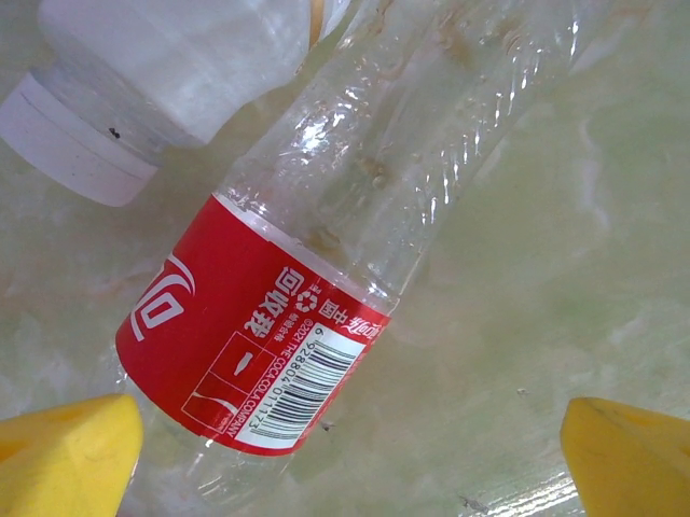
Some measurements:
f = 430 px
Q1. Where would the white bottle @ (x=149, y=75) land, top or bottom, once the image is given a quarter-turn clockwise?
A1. top

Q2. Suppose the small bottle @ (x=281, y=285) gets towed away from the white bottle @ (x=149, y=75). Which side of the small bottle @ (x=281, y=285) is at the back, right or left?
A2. left

